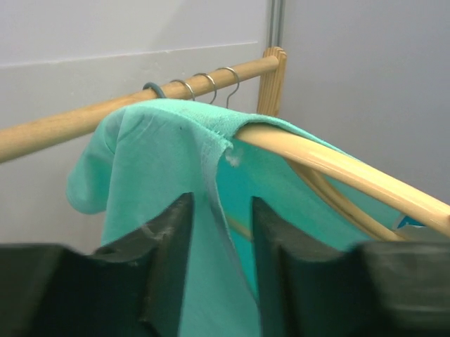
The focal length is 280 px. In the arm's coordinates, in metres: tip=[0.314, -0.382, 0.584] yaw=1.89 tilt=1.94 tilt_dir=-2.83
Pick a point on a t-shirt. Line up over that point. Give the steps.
T-shirt: pixel (157, 150)
Where the gripper would land: (221, 200)
Offset right in the image ≈ -0.035 m
Offset up in the image ≈ 0.015 m
Image right, in the arm's axes = (cos(yaw), sin(yaw)) = (cos(1.89), sin(1.89)) = (-0.314, 0.949)
Image up, in the arm's axes = (-sin(yaw), cos(yaw)) = (-0.949, -0.314)
Move = offset right * image right + offset up * image up = -0.035 * (-0.314, 0.949) + 0.015 * (-0.949, -0.314) = (-0.003, -0.038) m
Goal = tip + move = (0.314, -0.382) + (-0.003, -0.038) = (0.311, -0.420) m
Distance to move = sqrt((-0.003)^2 + (-0.038)^2) = 0.038 m
Lined up before the move (within 0.02 m)? 0.038 >= 0.02, so no
